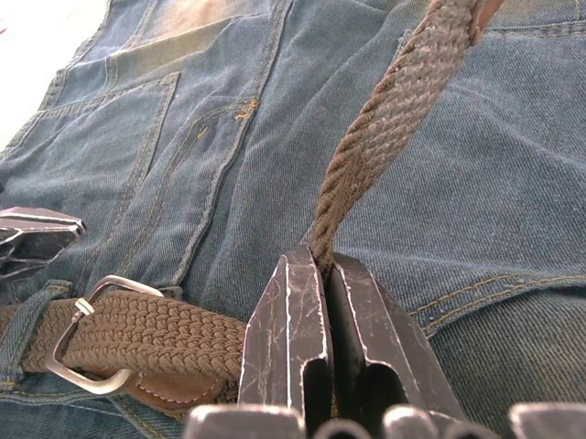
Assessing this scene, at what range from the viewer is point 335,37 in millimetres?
228

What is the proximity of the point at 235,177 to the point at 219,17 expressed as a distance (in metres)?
0.205

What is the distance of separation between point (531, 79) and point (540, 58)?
0.043 feet

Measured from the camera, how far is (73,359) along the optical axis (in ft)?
0.451

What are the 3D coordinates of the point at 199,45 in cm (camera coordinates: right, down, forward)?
(-7.9, -14.4, 29.6)

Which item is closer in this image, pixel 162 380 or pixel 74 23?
pixel 162 380

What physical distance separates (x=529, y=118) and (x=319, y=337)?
14.9cm

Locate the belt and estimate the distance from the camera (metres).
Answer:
(146, 334), 0.127 metres

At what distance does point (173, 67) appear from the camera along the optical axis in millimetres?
295

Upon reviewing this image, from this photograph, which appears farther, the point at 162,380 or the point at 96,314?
the point at 96,314

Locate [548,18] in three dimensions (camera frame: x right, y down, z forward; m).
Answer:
(0.129, -0.102, 0.180)

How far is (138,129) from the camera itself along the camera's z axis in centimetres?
26.0

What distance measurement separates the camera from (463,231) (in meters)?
0.136

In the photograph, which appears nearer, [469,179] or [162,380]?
[162,380]

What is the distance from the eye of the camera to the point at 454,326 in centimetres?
11.2

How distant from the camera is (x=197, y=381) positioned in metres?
0.119

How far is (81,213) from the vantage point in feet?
0.733

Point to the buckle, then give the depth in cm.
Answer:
[94,385], 12.8 cm

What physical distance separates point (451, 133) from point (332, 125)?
0.059 metres
